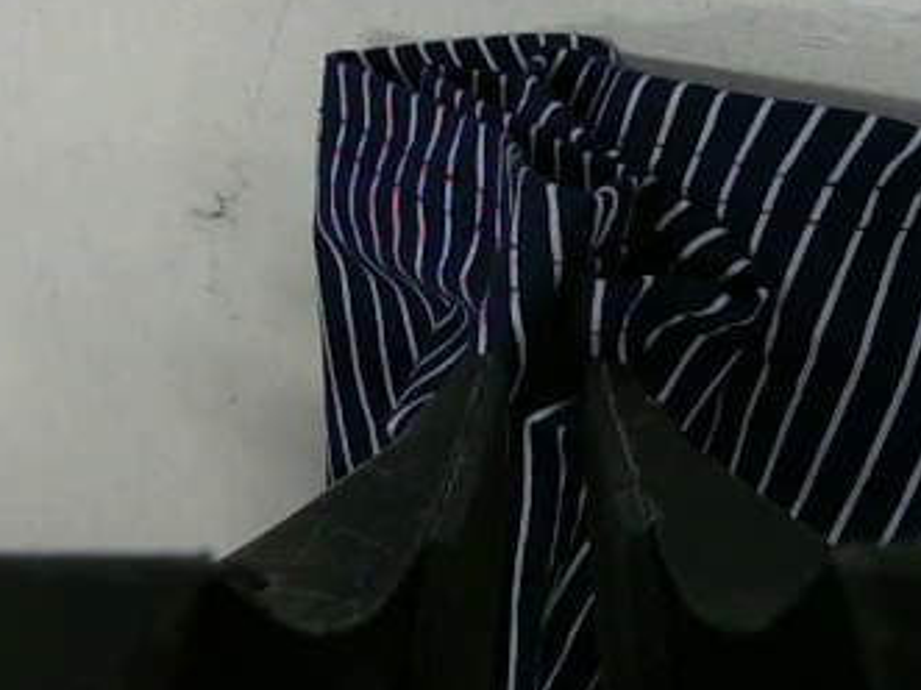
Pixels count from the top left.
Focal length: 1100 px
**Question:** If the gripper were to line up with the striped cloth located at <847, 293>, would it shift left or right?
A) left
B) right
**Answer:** B

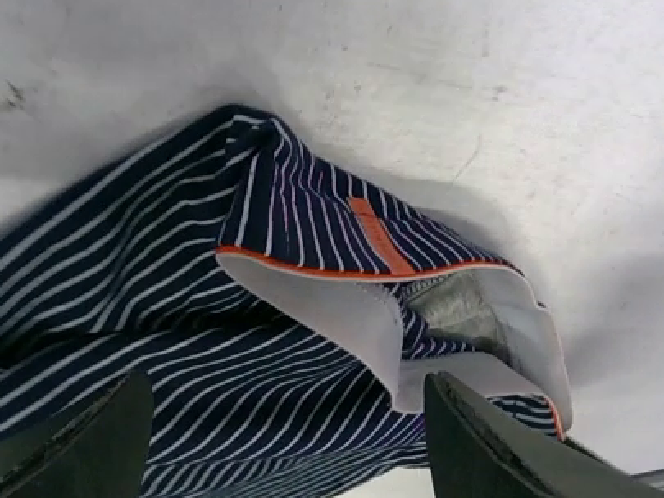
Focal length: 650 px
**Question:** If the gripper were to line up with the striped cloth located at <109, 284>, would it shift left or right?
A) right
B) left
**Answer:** B

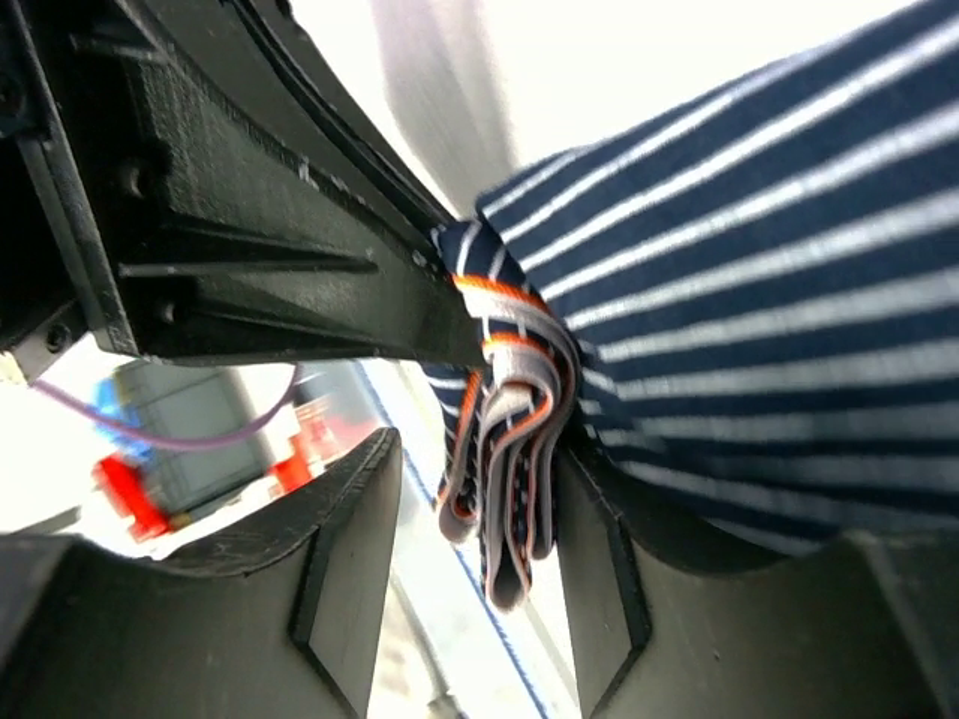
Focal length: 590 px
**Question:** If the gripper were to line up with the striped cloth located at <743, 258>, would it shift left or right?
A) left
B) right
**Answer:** B

